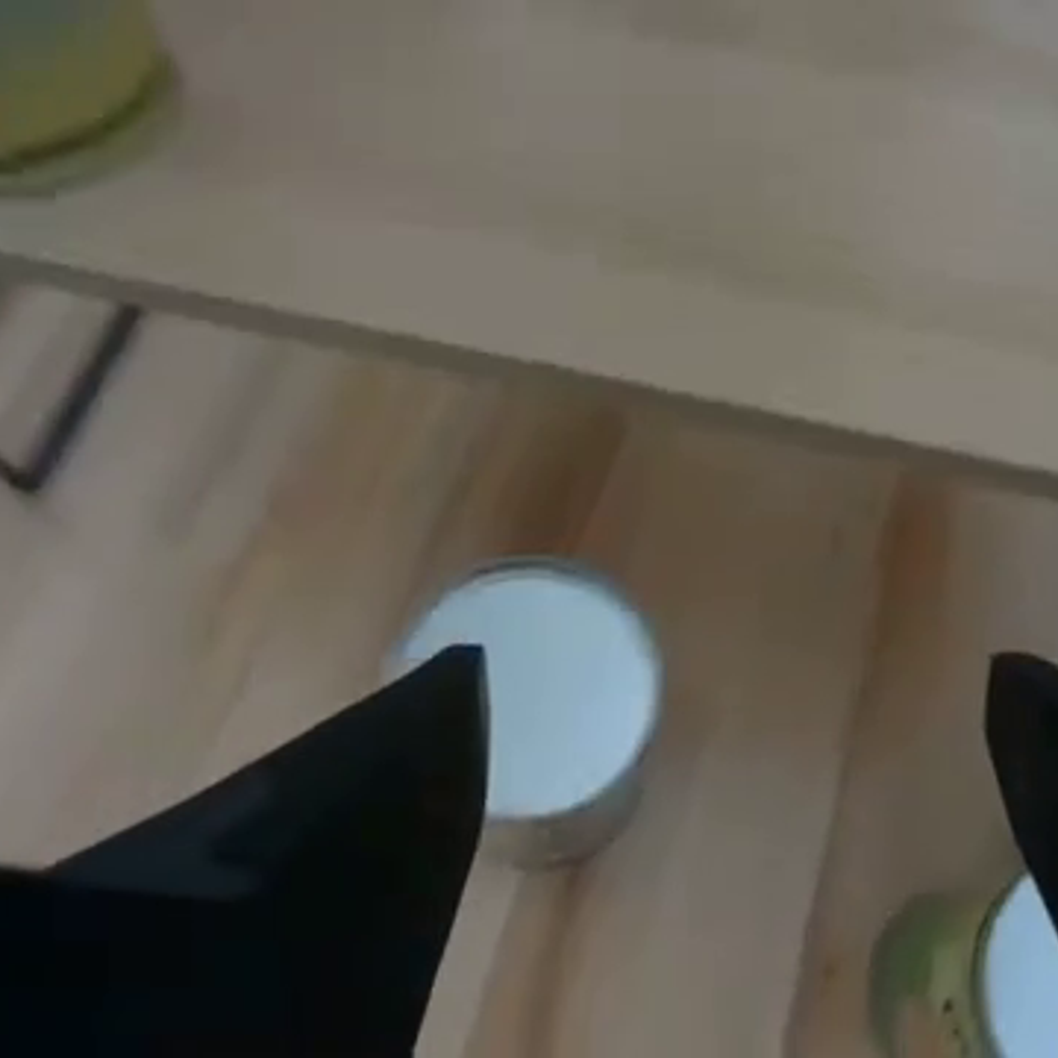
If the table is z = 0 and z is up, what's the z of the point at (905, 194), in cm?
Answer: 15
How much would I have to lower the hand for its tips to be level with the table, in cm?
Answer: 22
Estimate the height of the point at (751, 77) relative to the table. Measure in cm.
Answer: 15
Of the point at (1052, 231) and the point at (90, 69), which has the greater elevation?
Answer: point at (90, 69)
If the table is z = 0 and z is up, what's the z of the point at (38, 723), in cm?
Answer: 0
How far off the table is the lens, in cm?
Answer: 33
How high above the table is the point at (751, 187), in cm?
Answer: 15
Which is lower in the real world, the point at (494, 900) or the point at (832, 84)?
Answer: point at (494, 900)
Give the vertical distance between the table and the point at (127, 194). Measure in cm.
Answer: 15
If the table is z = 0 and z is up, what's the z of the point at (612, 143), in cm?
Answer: 15
